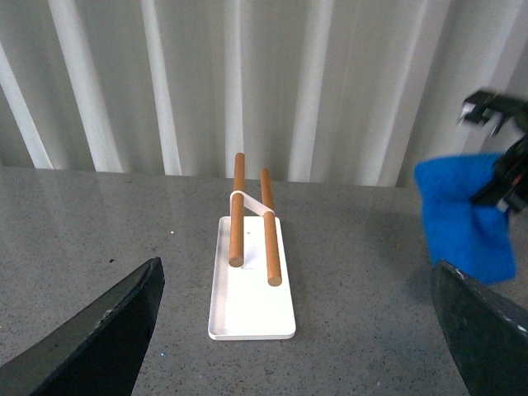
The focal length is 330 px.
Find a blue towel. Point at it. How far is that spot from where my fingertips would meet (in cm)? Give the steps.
Where the fingertips would meet: pixel (293, 272), depth ≈ 10.2 cm
Blue towel: pixel (466, 234), depth ≈ 37.1 cm
Forward = object depth - fingertip depth = 37.1 - 10.2 = 26.9 cm
Right of the fingertips ≈ 22.1 cm
Down from the fingertips ≈ 1.4 cm
Straight-line distance = √(forward² + right² + down²) = √(26.9² + 22.1² + 1.4²) = 34.8 cm
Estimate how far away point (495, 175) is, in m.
0.370
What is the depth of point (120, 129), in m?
0.694
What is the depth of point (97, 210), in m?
0.612
